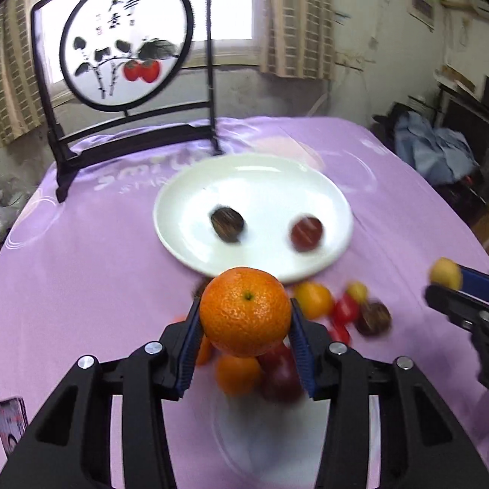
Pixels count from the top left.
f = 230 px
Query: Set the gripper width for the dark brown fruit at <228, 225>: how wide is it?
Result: 4.2cm
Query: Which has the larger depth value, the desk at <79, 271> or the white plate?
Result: The white plate
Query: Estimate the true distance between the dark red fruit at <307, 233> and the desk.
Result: 28.8cm
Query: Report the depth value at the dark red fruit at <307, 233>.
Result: 24.3cm
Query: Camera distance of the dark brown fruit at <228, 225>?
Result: 25.1cm
